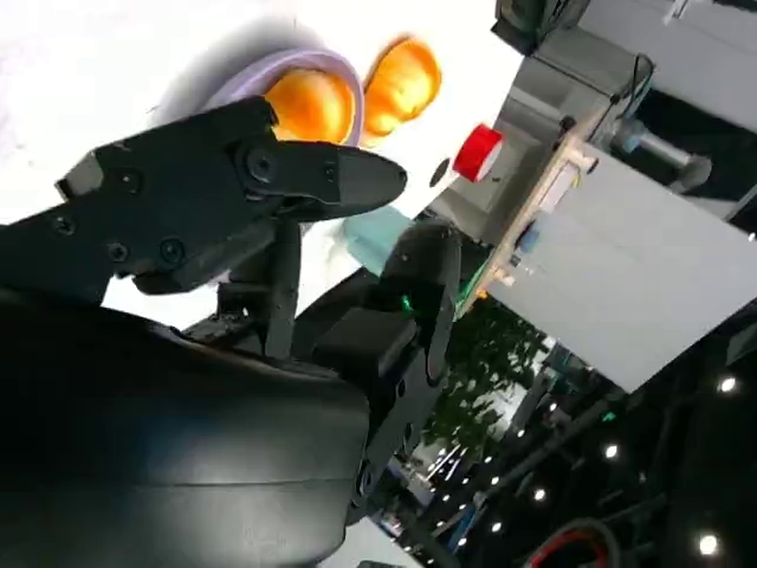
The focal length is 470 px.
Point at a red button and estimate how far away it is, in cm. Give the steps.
Position in the image: (478, 153)
Edge pixels: (464, 177), (492, 129)
Apparent size = sqrt((492 - 464)^2 + (177 - 129)^2) = 56 px
Actual size: about 9.2 cm
Distance from the camera = focal length * actual size / apparent size = 470 * 9.2 / 56 = 77.2 cm
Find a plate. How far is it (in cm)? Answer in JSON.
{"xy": [296, 62], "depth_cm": 31.0}
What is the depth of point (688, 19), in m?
2.173
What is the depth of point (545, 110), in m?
1.952
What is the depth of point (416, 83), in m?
0.421
